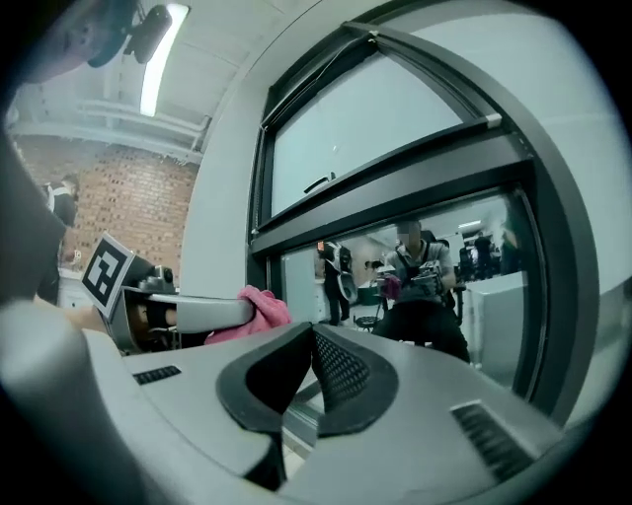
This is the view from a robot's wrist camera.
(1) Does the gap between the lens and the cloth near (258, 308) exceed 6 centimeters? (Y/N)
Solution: Y.
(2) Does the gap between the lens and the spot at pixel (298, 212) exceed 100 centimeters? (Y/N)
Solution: N.
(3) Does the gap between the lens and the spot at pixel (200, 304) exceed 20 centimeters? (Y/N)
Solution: N.
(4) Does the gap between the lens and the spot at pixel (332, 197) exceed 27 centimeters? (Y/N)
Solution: Y.
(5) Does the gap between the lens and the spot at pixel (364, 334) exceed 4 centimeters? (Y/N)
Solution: Y.
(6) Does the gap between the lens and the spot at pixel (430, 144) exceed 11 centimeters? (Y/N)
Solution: Y.
